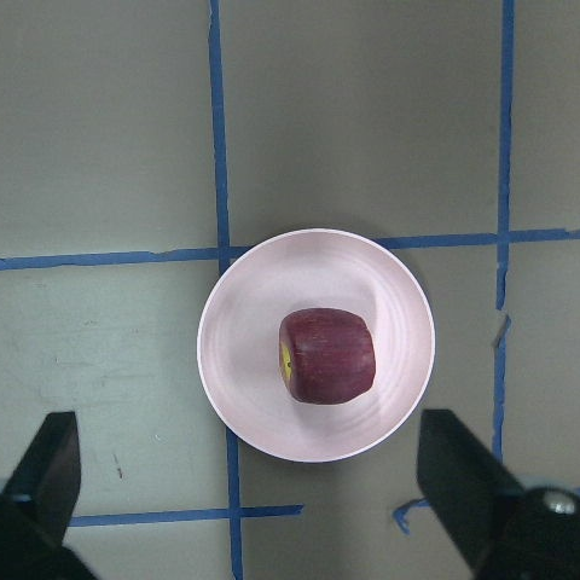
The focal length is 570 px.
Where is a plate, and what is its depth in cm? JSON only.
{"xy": [306, 268], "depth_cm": 47.9}
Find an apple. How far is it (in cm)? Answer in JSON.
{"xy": [326, 347], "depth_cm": 41.3}
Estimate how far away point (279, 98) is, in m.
0.464
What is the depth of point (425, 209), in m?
0.478
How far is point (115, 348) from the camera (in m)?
0.491
